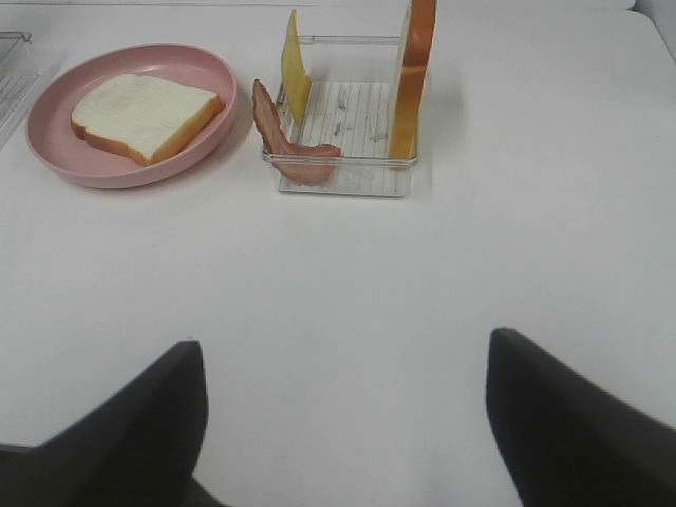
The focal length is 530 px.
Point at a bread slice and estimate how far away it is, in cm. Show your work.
Location: (139, 116)
Opposite edges: (78, 101), (196, 133)
Size in pixels = √((196 − 78)² + (133 − 101)²) = 122 px
True size ≈ 13.0 cm
Depth = focal length × true size / size in pixels = 530 × 13.0 / 122 = 56.5 cm
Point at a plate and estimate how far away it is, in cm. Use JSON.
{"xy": [191, 66], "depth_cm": 58.8}
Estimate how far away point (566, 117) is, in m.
0.529
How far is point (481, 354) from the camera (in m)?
0.372
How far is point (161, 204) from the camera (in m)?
0.479
